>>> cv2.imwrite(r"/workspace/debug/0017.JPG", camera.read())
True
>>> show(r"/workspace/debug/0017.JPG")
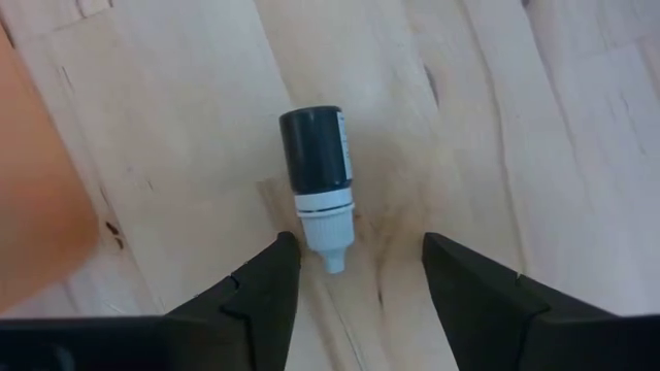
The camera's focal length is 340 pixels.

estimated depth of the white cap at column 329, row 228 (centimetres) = 9.8
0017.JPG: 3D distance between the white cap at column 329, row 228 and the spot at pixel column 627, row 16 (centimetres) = 11.5
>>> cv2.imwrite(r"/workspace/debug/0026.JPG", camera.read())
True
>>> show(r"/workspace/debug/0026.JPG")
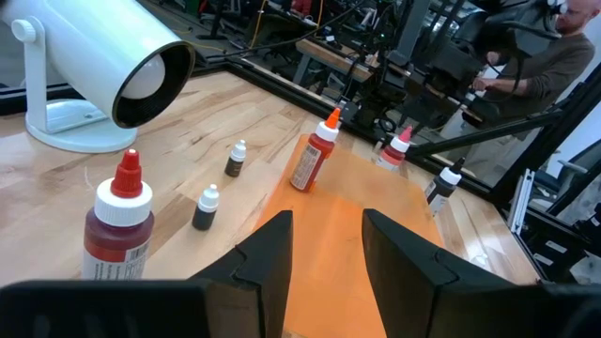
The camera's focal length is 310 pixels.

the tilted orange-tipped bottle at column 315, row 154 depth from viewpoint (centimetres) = 39.5
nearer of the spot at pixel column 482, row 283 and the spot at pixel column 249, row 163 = spot at pixel column 482, row 283
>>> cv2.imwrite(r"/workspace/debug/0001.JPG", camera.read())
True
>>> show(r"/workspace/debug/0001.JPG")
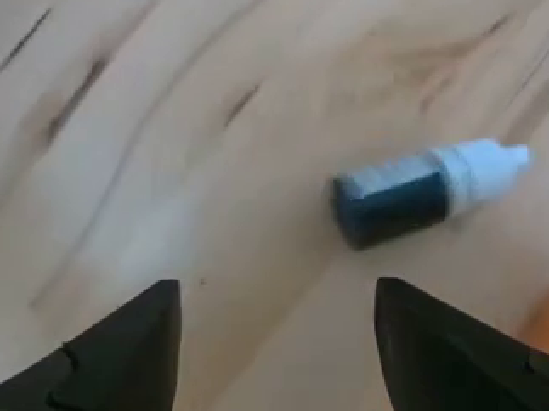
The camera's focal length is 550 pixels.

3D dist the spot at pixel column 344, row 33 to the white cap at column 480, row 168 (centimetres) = 5.0
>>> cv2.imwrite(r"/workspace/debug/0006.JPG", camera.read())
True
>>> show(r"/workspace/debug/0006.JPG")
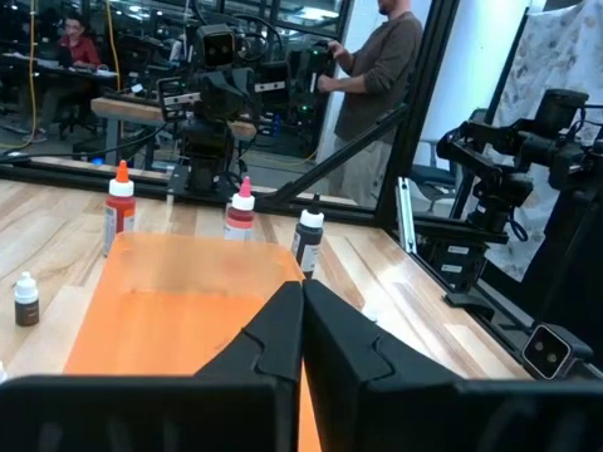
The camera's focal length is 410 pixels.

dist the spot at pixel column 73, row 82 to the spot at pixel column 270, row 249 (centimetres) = 424.0
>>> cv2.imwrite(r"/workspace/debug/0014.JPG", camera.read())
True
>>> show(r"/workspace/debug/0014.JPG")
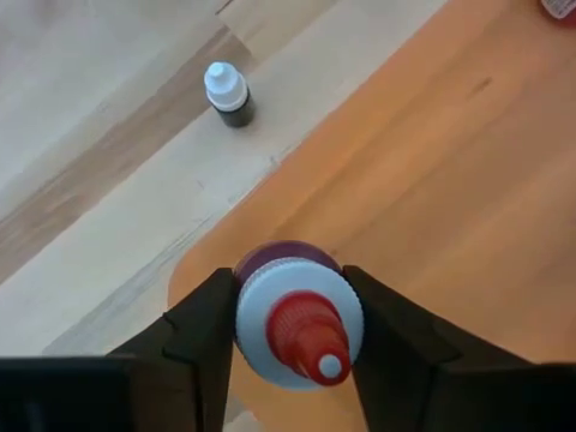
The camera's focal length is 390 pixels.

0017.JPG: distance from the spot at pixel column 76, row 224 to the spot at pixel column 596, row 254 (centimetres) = 17.7
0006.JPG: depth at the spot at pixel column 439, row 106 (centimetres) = 380.0
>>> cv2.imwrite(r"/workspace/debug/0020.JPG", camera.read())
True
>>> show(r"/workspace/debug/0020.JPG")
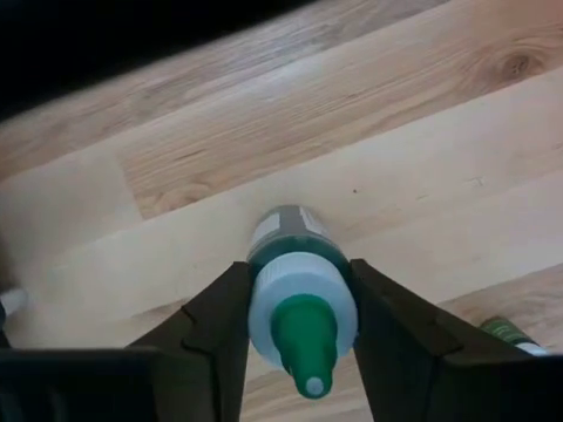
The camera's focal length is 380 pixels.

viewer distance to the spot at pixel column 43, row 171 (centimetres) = 18.7
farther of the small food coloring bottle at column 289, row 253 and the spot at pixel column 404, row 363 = small food coloring bottle at column 289, row 253
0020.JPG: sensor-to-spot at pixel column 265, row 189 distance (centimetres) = 18.2
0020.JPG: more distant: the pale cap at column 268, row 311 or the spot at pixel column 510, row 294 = spot at pixel column 510, row 294
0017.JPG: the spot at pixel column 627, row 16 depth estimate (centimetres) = 10.5
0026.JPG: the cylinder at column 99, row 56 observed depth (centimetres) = 25.6
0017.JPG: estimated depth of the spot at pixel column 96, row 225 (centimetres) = 11.5
